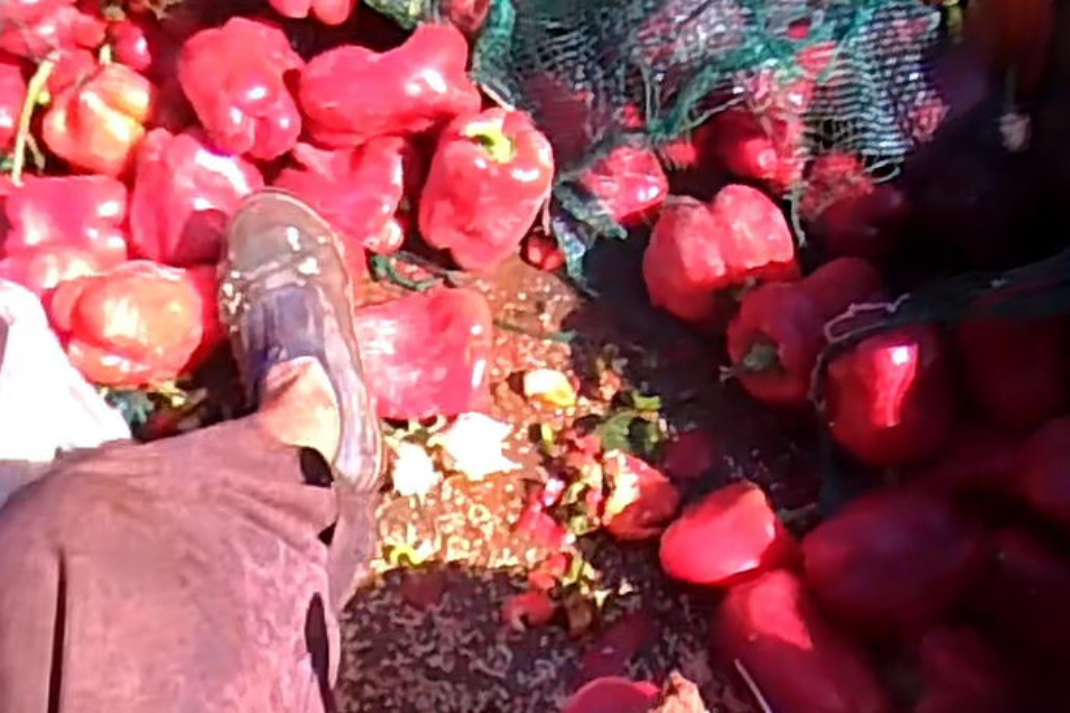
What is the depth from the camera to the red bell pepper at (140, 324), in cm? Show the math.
Opposite edges: (50, 318), (213, 318)
Physical size across the view ≈ 11.4 cm
Size in the image = 213 − 50 = 163 px
Focal length ≈ 1040 px
Distance from the camera = focal length × physical size ÷ size in the image = 1040 × 11.4 ÷ 163 = 72.7 cm
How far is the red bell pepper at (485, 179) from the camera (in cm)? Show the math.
Opposite edges: (487, 108), (487, 270)
Physical size across the view ≈ 12.9 cm
Size in the image = 270 − 108 = 162 px
Distance from the camera = focal length × physical size ÷ size in the image = 1040 × 12.9 ÷ 162 = 82.8 cm
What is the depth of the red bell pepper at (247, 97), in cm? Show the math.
Opposite edges: (237, 17), (237, 155)
Physical size across the view ≈ 10.7 cm
Size in the image = 155 − 17 = 138 px
Distance from the camera = focal length × physical size ÷ size in the image = 1040 × 10.7 ÷ 138 = 80.6 cm
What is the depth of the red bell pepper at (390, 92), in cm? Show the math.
Opposite edges: (298, 106), (468, 60)
Physical size across the view ≈ 13.6 cm
Size in the image = √((468 − 298)² + (106 − 60)²) = 176 px
Distance from the camera = focal length × physical size ÷ size in the image = 1040 × 13.6 ÷ 176 = 80.4 cm
